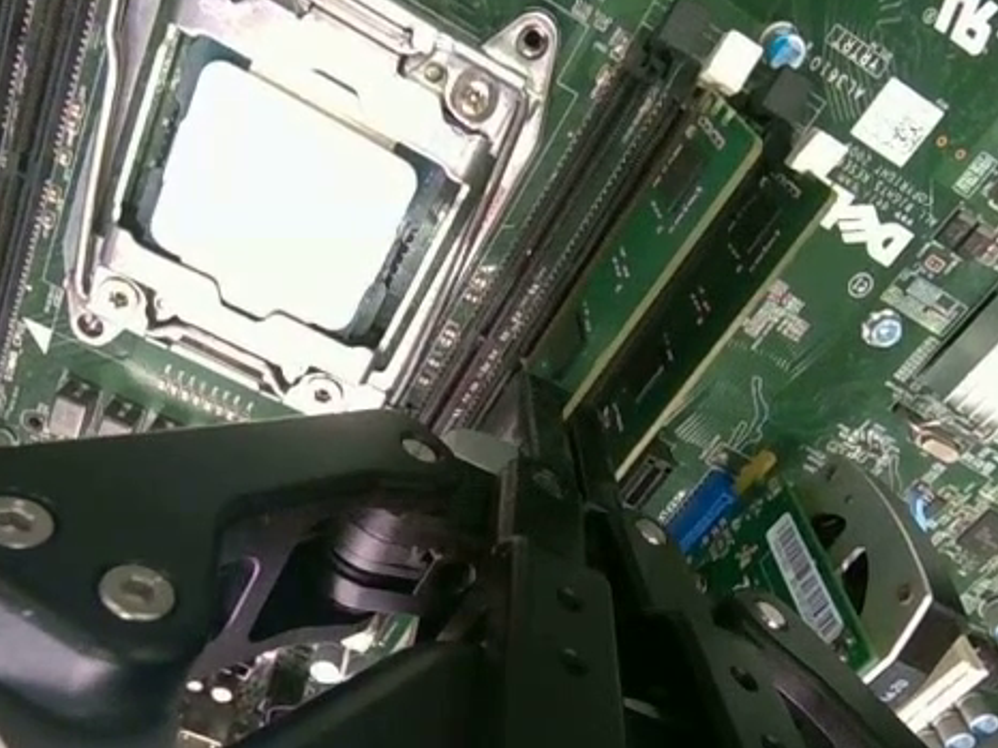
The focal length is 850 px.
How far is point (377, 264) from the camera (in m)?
0.169
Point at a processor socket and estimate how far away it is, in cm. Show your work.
Location: (313, 155)
Edges: (94, 139), (493, 228)
Apparent span = √((493 − 94)² + (228 − 139)²) = 409 px
True span ≈ 7.8 cm
Distance = focal length × true span / apparent span = 850 × 7.8 / 409 = 16.2 cm
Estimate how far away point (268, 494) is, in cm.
9.3
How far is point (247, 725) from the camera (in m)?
0.243
